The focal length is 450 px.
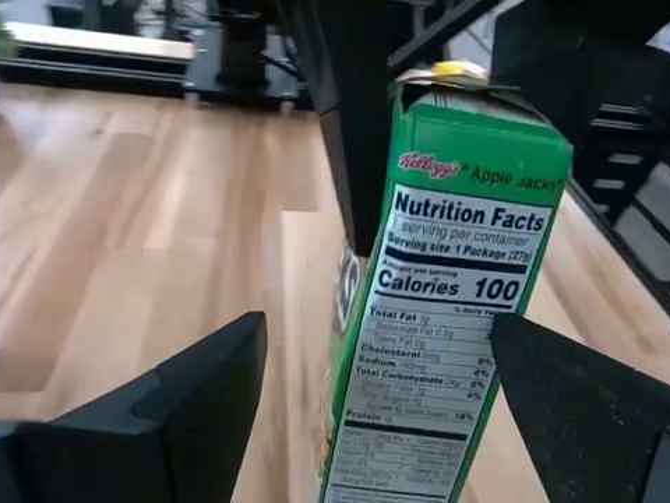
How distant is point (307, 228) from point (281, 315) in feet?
0.331

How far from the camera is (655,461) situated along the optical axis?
0.190 feet

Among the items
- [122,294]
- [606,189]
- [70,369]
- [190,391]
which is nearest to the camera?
[190,391]

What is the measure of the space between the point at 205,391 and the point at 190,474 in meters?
0.012

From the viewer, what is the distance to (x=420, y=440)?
0.121 metres

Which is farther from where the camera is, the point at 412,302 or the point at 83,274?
the point at 83,274

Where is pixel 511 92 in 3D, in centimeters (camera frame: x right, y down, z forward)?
(4.4, -3.9, 11.1)

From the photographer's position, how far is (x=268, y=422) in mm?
254

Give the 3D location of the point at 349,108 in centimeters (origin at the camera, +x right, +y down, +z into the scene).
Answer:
(0.3, -3.1, 9.8)

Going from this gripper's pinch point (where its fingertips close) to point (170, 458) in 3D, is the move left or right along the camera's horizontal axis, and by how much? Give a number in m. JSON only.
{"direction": "left", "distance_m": 0.034}

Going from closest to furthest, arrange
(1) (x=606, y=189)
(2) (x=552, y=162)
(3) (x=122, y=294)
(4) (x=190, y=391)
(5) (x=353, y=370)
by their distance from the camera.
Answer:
(4) (x=190, y=391) → (2) (x=552, y=162) → (5) (x=353, y=370) → (3) (x=122, y=294) → (1) (x=606, y=189)

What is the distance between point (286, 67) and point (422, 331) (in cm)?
51.2

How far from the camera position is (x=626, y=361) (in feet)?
1.071

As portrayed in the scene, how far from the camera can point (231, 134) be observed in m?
0.494

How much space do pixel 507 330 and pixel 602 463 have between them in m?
0.034

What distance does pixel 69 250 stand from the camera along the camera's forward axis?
333 millimetres

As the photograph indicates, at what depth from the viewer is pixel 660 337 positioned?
0.351 meters

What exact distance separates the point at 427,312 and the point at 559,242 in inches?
15.00

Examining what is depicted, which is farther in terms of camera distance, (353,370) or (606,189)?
(606,189)

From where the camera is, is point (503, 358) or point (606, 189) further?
point (606, 189)

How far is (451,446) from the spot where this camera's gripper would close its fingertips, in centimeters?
4.0

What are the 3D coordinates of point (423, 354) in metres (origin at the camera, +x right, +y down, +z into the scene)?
(0.022, 0.025, 0.110)

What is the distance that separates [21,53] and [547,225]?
25.35 inches

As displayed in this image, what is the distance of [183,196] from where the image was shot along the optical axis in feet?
1.312

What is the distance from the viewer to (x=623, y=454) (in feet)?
0.209

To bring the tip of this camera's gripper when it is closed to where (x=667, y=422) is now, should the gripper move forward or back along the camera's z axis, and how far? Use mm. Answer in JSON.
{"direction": "back", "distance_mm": 51}

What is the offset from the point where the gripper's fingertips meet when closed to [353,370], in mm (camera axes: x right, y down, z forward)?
(-8, 10, 4)
